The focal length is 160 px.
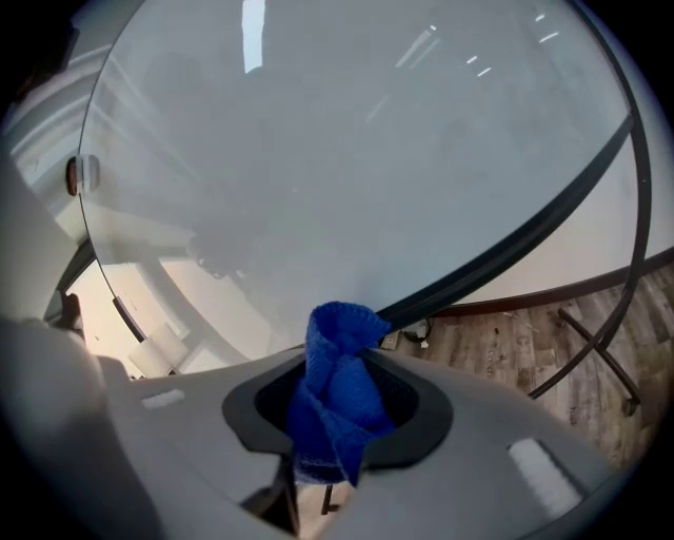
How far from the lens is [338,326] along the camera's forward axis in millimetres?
101

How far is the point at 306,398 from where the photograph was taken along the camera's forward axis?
0.229ft

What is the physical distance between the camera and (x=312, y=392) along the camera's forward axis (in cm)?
7.1

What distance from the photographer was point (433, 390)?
0.050m

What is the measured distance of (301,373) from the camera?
3.15 inches

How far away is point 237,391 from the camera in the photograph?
0.158ft

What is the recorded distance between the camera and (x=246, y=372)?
0.203 feet

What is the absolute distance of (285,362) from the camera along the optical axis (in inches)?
3.06

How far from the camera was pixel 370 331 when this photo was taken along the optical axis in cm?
10.1
